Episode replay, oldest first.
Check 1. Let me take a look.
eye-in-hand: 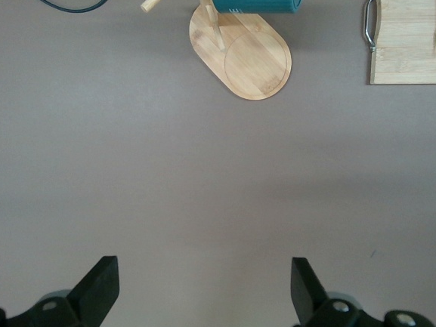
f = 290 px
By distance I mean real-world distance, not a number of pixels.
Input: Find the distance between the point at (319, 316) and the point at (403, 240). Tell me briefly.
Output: Looks like 646 mm.
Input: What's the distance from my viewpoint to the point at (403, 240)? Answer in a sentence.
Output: That's 621 mm.
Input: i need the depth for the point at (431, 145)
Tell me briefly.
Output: 586 mm.
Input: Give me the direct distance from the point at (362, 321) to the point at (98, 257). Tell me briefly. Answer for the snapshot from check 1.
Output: Roughly 645 mm.
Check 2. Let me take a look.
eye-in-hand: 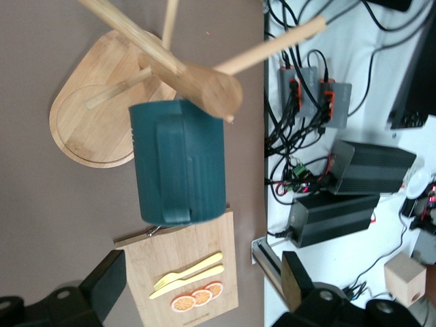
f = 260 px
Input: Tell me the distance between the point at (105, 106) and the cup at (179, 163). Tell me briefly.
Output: Roughly 255 mm in a straight line.
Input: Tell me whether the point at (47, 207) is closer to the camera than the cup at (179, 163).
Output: nope
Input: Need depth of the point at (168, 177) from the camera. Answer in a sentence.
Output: The camera is 183 mm from the point at (168, 177).
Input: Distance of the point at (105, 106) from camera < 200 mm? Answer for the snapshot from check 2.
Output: nope
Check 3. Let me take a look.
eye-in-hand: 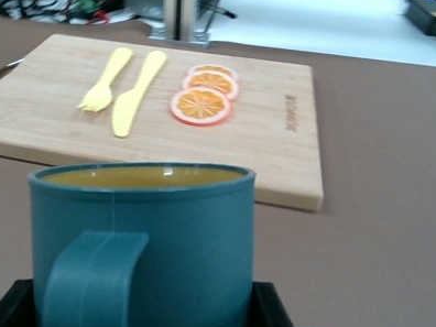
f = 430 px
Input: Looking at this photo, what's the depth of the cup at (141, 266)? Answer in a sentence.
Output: It's roughly 109 mm from the lens.
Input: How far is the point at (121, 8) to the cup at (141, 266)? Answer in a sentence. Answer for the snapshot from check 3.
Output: They're about 684 mm apart.
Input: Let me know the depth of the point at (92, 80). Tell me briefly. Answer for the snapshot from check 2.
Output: Around 361 mm.
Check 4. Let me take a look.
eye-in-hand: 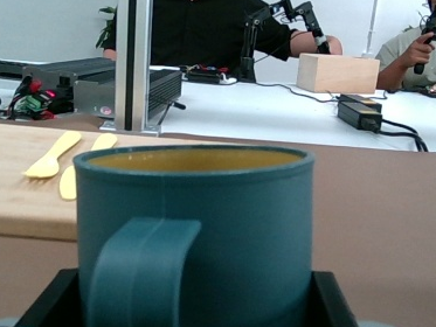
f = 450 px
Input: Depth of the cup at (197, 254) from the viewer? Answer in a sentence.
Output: The depth is 111 mm.
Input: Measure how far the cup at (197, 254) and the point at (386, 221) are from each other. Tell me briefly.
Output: ~344 mm
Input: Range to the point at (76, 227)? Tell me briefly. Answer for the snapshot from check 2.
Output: 452 mm, roughly.
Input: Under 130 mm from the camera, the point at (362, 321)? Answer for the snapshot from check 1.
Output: yep
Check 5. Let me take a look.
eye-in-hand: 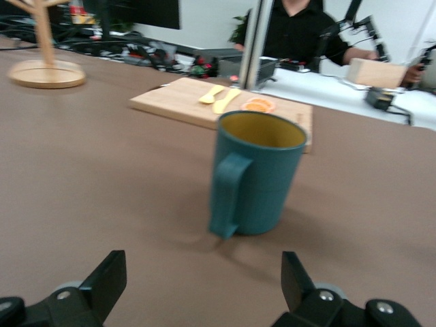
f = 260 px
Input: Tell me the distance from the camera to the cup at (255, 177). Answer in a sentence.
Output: It's roughly 215 mm from the lens.
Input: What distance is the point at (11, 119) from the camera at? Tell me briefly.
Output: 386 mm, roughly.
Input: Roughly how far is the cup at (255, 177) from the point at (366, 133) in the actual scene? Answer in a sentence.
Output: I'd say 446 mm.
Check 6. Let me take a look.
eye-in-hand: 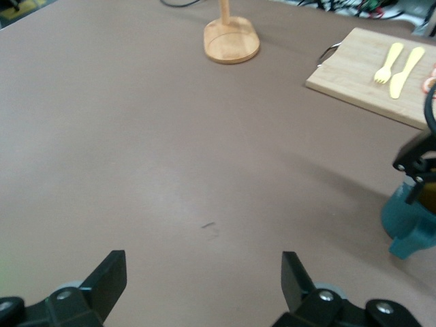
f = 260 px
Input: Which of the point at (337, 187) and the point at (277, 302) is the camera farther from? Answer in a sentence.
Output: The more distant is the point at (337, 187).
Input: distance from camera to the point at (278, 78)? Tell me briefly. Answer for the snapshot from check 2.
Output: About 487 mm from the camera.
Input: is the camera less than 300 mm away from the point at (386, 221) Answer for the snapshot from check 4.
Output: nope
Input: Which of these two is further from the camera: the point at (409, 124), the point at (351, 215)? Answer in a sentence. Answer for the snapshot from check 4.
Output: It would be the point at (409, 124).
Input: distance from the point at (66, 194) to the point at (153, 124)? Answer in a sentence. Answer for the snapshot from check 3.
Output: They're about 277 mm apart.
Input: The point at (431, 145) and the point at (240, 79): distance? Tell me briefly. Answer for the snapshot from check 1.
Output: Around 412 mm, point to point.
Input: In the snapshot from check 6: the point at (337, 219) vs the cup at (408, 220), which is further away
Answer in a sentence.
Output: I'd go with the point at (337, 219).
